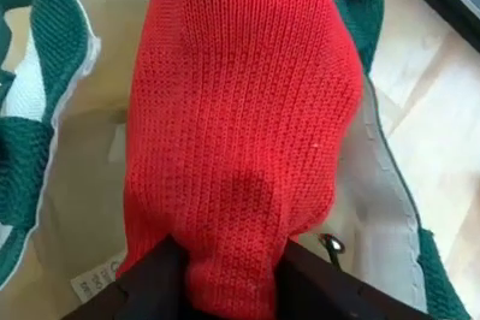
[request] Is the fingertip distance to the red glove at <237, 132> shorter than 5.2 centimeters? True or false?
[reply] true
